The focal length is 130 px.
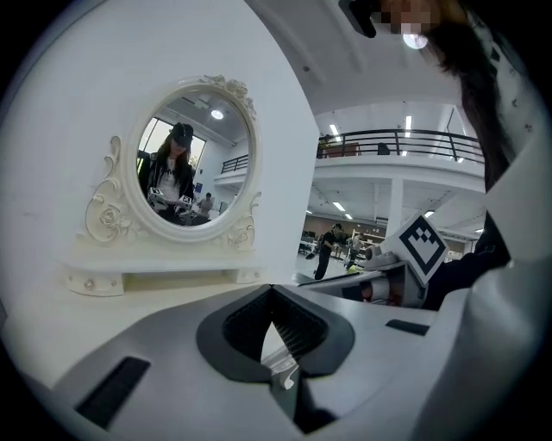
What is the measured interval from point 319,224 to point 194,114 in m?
5.72

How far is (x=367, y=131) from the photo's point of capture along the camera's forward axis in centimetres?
250.0

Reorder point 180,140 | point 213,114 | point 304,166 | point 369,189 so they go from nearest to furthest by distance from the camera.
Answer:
point 180,140 → point 213,114 → point 304,166 → point 369,189

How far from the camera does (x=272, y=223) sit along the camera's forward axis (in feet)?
2.55

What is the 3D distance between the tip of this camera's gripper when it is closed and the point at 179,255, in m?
0.46

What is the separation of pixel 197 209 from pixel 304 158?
86.3cm

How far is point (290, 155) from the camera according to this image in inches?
31.88

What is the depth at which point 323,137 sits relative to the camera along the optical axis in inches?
131.25

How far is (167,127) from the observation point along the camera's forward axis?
318 mm

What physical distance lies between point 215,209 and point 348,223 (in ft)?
20.29

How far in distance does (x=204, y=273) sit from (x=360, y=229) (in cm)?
626.8

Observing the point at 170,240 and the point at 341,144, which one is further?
the point at 341,144

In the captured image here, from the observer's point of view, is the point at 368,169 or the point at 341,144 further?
the point at 341,144

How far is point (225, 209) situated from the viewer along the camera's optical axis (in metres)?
0.55

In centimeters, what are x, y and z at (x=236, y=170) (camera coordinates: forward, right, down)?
(56.6, -17.0, -22.8)

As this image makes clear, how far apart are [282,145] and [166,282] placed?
2.909ft

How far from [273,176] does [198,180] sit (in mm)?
406

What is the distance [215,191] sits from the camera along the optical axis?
504mm

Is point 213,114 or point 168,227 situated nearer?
point 168,227

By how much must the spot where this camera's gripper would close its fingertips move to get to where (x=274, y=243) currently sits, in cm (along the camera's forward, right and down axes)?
(71.2, -0.2, 9.5)

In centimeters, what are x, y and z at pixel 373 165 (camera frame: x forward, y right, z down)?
(218.5, 207.2, -113.1)

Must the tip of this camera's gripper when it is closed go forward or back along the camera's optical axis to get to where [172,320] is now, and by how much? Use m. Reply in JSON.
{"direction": "back", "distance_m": 0.064}

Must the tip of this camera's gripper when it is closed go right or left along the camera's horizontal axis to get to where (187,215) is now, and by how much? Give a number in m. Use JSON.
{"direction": "left", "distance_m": 0.327}

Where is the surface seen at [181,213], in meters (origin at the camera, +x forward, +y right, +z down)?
(0.413, -0.333, -0.026)

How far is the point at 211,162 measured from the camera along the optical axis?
473mm

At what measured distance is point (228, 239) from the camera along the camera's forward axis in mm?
556

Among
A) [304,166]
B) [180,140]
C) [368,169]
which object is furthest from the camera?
[368,169]
